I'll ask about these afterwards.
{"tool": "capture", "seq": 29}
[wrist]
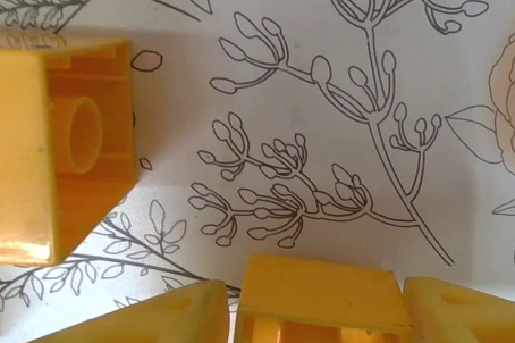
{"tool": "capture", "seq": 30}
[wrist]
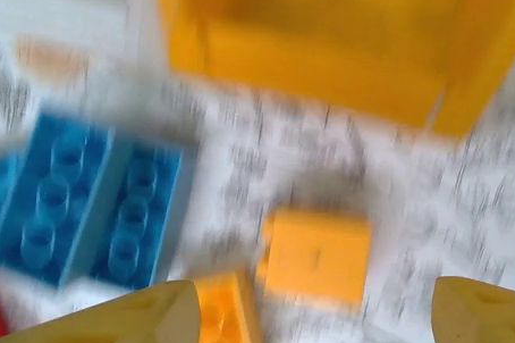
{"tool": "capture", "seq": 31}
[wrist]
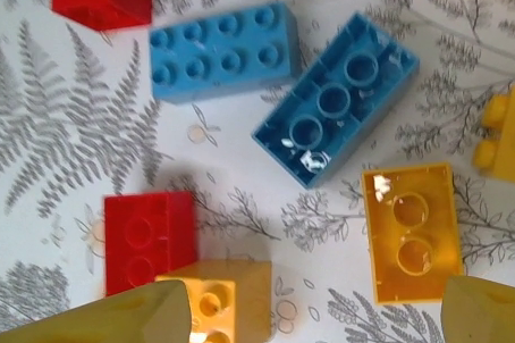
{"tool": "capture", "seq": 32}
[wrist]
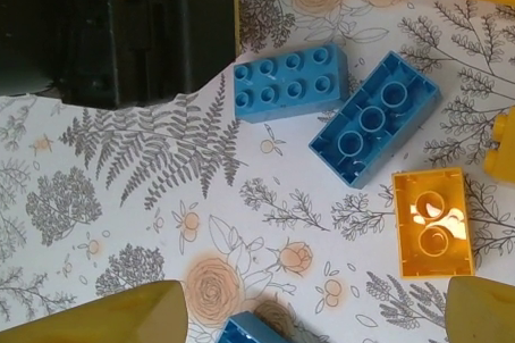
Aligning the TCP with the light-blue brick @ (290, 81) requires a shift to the left.
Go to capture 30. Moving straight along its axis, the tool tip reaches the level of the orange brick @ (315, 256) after 6 centimetres.
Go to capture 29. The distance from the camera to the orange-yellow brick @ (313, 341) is 9 centimetres.
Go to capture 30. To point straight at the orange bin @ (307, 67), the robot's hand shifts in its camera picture up.
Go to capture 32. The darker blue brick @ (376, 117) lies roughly 14 centimetres from the fingertips.
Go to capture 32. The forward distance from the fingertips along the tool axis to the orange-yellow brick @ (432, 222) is 9 centimetres.
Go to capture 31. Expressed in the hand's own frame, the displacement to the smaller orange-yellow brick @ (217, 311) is 3 centimetres to the left, 5 centimetres down and 4 centimetres forward.
